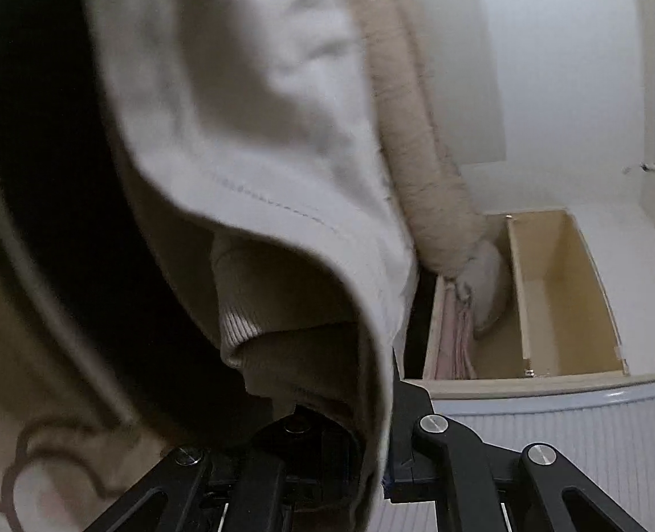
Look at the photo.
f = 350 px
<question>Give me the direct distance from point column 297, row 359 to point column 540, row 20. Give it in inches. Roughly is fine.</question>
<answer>The distance is about 44 inches.</answer>
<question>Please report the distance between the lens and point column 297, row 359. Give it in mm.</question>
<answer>I'd say 72 millimetres.</answer>
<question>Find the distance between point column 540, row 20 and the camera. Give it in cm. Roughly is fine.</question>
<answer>It's 68 centimetres away.</answer>
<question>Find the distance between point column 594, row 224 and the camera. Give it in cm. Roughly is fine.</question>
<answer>Estimated at 95 centimetres.</answer>
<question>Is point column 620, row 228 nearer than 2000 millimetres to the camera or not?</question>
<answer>yes</answer>
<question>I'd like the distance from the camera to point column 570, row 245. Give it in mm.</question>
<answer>I'd say 1015 millimetres.</answer>
